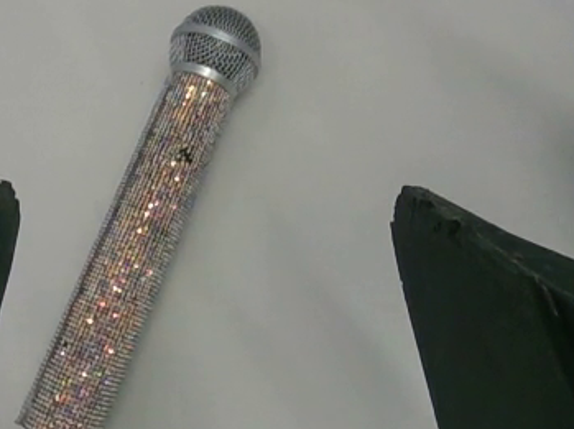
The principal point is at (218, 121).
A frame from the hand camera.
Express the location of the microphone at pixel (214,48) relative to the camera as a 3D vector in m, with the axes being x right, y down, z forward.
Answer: (-0.002, -0.038, 0.332)
